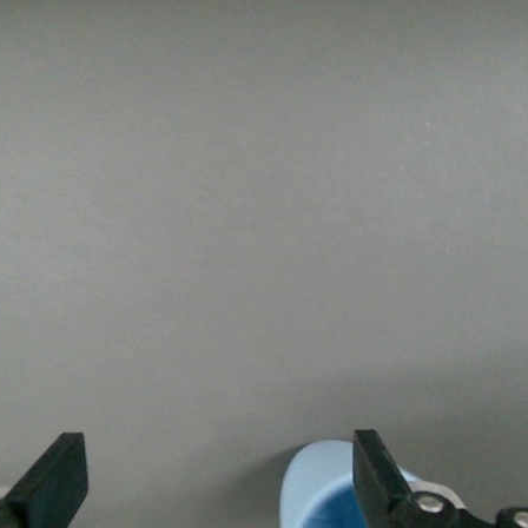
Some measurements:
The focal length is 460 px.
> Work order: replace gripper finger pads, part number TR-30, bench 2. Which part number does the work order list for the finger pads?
TR-30
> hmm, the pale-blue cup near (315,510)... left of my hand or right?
right
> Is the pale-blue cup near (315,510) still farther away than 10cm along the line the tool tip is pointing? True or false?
False.
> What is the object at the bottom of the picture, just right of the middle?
It looks like a rounded cup, partly hidden by a gripper finger.
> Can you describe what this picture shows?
Two black gripper fingers reach in from the bottom edge over a plain grey surface, with a light blue cup-like object partly behind the right finger.
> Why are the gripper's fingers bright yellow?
They aren't yellow; the gripper's fingers are black.
